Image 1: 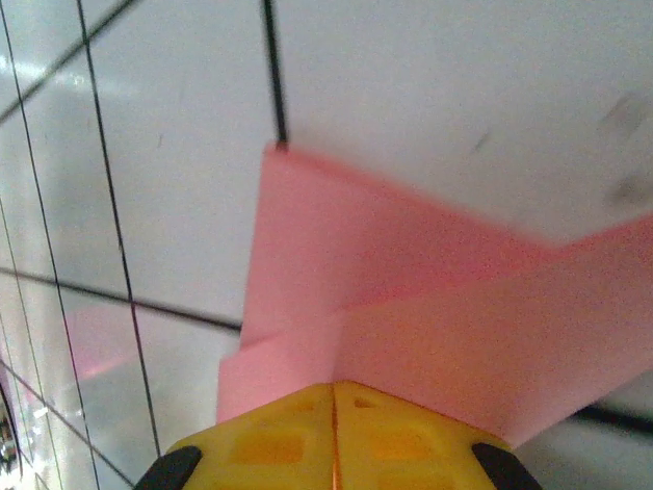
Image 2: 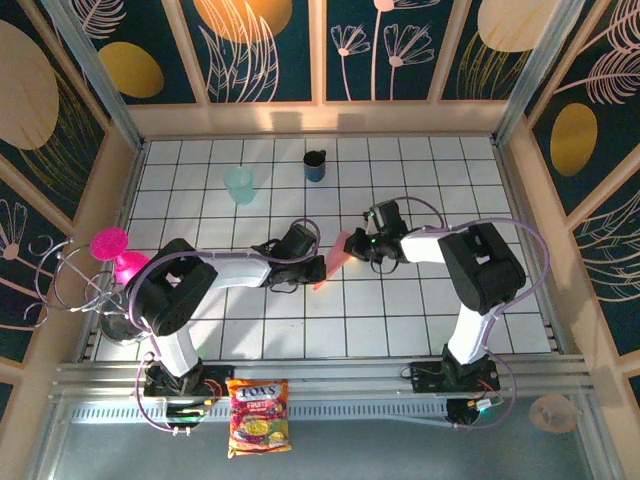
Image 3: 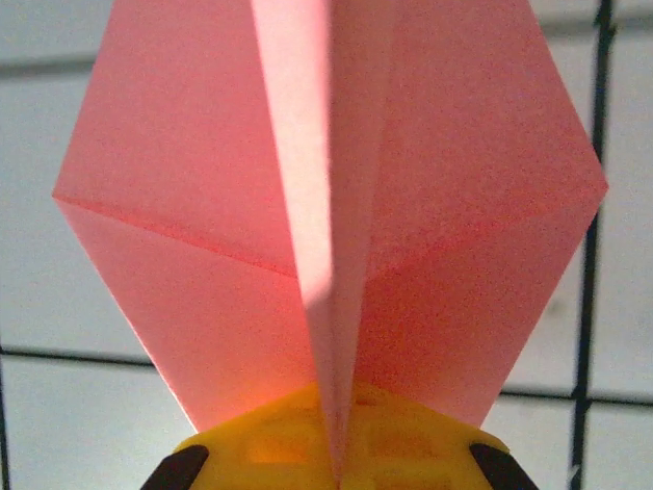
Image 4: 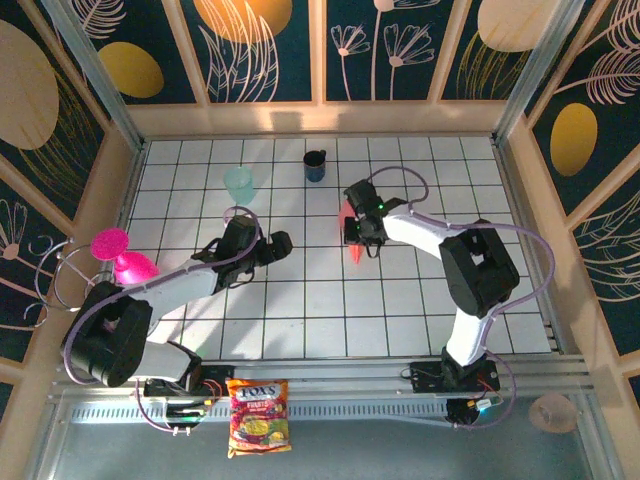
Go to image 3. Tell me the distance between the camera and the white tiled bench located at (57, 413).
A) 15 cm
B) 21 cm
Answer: A
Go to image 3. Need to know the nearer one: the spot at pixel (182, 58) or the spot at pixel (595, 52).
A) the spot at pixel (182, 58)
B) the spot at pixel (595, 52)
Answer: A
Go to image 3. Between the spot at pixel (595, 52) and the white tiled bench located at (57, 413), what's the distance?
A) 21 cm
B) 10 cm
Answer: A
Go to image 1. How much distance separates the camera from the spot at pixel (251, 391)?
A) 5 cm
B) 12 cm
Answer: B
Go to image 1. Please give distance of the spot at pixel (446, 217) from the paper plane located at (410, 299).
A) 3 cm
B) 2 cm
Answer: B
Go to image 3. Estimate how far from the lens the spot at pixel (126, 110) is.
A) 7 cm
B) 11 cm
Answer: A
